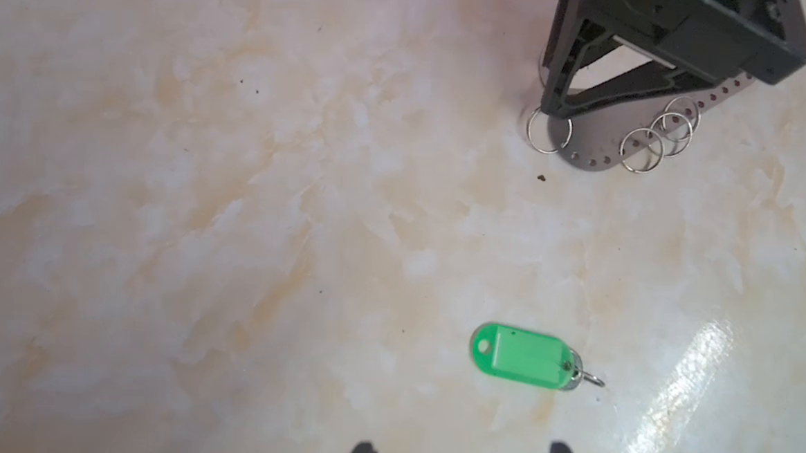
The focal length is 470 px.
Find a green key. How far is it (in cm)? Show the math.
Location: (523, 368)
Opposite edges: (470, 343), (584, 370)
Size in the image = √((584 − 470)² + (370 − 343)²) = 117 px
Actual size ≈ 5.5 cm
Depth = focal length × actual size ÷ size in the image = 470 × 5.5 ÷ 117 = 22.1 cm
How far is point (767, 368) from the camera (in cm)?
23.6
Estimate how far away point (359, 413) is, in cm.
20.6
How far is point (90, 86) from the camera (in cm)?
22.9
